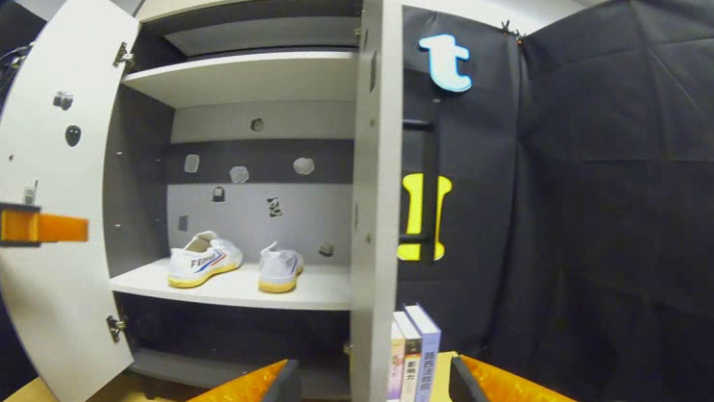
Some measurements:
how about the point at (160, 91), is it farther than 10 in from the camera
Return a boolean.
true

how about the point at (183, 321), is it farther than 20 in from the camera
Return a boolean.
true

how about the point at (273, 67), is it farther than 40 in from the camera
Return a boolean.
false

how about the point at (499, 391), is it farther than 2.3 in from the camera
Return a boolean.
true

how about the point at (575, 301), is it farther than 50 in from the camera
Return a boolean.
false

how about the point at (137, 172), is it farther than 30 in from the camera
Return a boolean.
false

